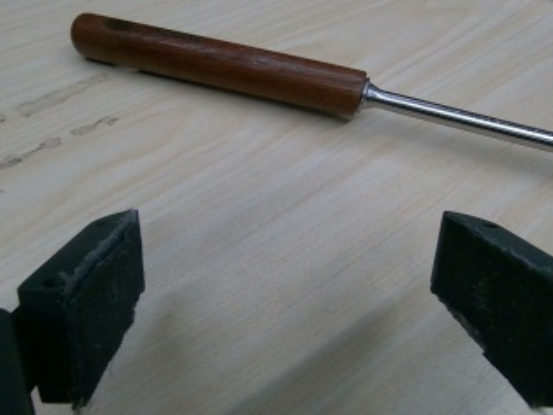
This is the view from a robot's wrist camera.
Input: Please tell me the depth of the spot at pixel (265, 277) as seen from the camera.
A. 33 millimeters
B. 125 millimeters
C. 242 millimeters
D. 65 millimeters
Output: B.
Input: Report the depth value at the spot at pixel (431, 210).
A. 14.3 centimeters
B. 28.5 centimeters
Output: A.
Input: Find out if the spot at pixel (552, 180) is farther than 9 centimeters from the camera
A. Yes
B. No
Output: A.
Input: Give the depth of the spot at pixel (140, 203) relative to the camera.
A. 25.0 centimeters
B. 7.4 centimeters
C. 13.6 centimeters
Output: C.
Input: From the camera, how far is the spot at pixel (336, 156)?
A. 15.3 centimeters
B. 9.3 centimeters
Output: A.
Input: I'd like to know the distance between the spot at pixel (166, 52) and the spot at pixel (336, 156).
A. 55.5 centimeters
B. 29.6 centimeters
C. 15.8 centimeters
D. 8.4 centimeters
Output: D.
